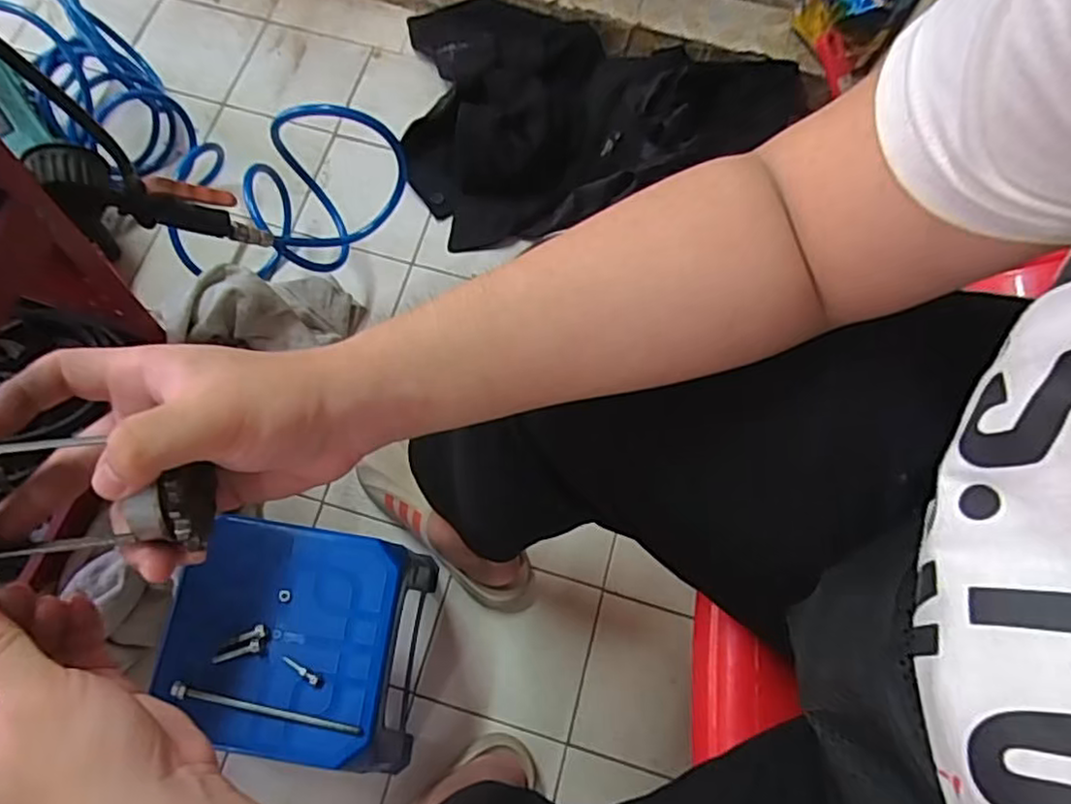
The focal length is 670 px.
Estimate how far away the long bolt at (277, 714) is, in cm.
60.6
